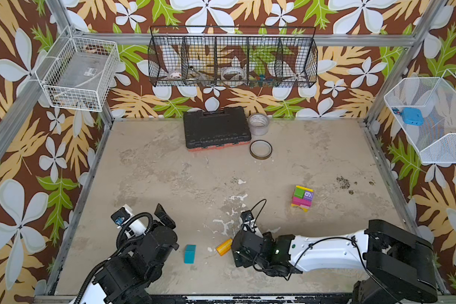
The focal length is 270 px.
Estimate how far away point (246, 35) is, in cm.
93.6
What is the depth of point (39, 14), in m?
0.81
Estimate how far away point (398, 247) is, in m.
0.49
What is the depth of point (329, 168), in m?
1.07
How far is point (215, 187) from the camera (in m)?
1.01
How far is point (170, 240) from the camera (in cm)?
59.4
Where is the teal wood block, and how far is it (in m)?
(190, 252), 0.862 m
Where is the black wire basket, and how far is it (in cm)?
(184, 56), 98.4 cm
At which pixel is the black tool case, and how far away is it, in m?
(202, 129), 1.139 m
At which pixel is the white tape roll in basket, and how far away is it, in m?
(232, 73), 1.007 m
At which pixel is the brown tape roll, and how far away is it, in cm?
(259, 149), 111.8 cm
